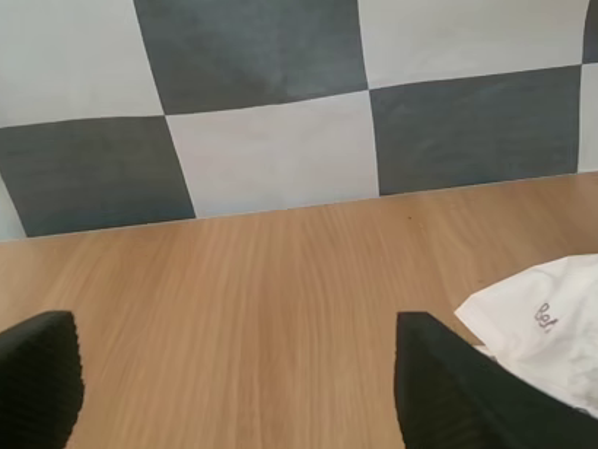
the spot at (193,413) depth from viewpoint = 30.0 centimetres
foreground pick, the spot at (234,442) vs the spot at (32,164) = the spot at (234,442)
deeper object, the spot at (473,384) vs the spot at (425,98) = the spot at (425,98)
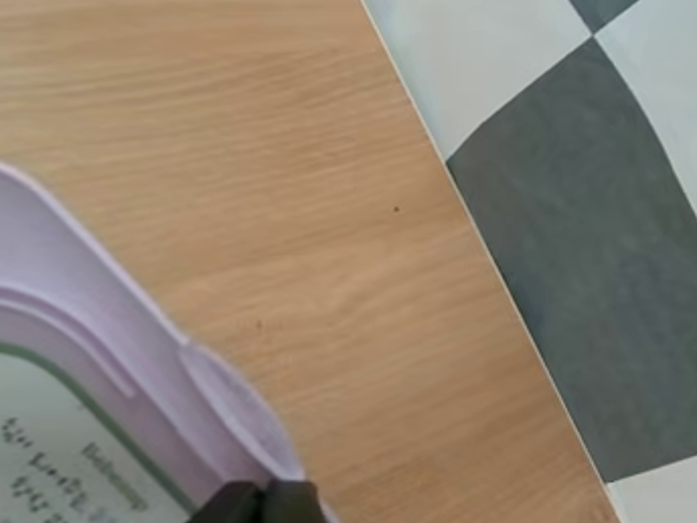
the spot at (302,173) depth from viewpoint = 31.3 centimetres
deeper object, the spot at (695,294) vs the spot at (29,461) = the spot at (695,294)
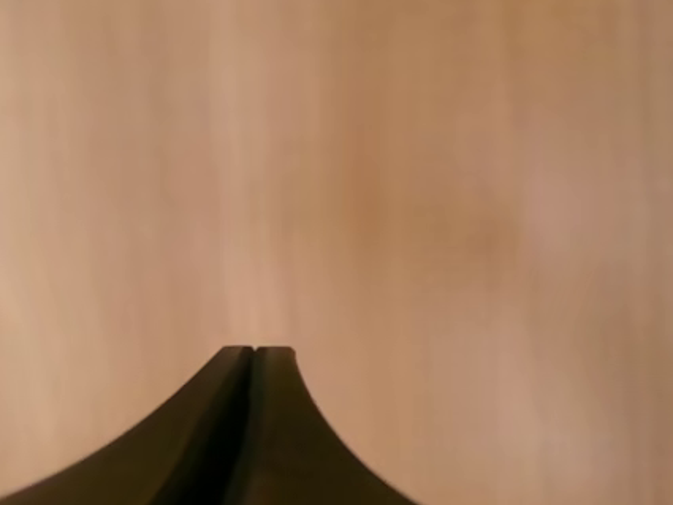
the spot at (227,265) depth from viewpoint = 20.4 centimetres
